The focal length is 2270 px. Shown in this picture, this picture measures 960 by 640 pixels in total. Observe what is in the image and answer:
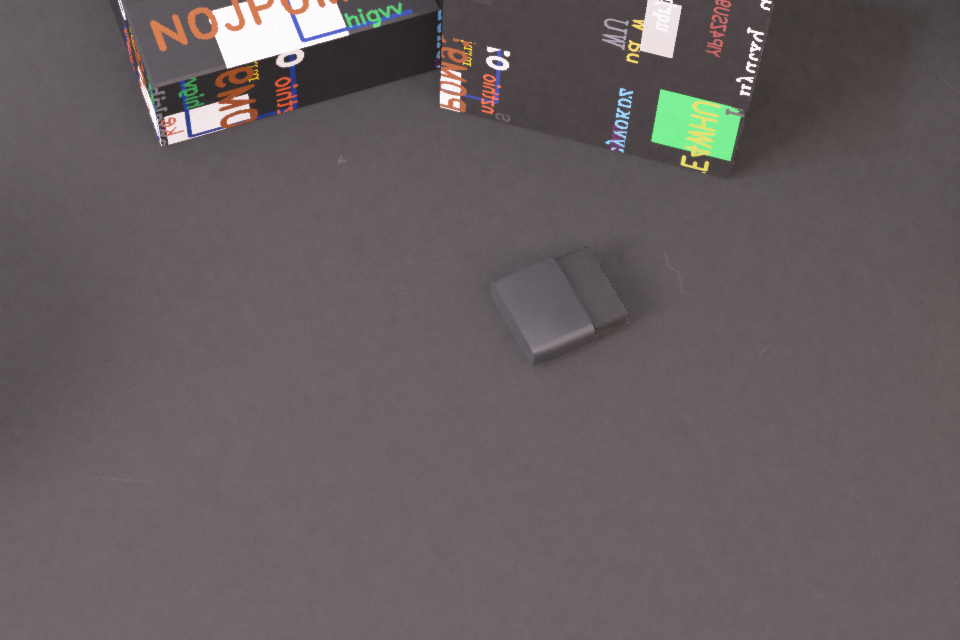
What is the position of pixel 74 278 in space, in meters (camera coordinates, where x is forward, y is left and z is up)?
(0.627, 0.112, 0.011)

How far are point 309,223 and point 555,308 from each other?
0.248ft

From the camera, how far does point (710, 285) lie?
2.075ft

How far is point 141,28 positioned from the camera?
0.632 metres

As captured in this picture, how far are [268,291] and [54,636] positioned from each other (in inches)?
4.47

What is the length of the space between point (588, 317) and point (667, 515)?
0.059m

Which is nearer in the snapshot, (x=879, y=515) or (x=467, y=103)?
(x=879, y=515)

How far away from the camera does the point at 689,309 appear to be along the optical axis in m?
0.628

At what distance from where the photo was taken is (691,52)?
1.981 feet

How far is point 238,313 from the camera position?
24.53 inches

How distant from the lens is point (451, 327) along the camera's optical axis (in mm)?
623

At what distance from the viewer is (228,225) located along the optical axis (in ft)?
2.089

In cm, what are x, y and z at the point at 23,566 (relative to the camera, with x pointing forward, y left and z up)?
(58.4, 11.8, -6.3)

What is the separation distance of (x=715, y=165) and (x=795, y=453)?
0.090 m

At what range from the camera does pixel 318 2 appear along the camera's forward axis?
25.14 inches

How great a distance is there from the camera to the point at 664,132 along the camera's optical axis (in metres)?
0.638

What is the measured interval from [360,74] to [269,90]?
0.090 feet

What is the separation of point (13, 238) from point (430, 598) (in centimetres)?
15.8

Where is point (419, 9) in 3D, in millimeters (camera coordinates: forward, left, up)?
(639, 17, 87)
